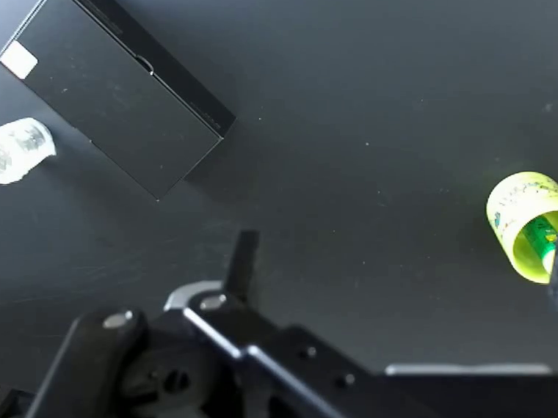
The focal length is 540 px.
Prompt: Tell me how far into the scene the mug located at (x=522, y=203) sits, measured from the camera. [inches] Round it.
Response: 21 in

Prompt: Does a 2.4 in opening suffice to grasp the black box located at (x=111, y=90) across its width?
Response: no

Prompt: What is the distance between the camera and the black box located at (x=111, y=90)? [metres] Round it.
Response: 0.51 m

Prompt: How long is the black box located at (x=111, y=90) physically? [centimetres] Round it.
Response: 20 cm

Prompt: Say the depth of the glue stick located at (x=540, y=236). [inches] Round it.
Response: 22 in

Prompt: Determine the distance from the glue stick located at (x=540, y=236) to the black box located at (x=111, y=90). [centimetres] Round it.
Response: 45 cm

